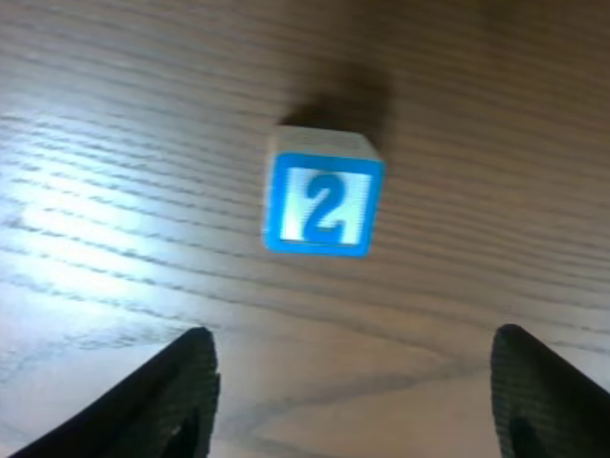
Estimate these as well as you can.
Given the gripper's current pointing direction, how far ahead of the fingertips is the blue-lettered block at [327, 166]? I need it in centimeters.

5

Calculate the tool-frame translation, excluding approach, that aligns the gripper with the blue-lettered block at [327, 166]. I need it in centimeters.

left by 1, up by 2

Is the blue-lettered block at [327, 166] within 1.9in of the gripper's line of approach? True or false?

True.

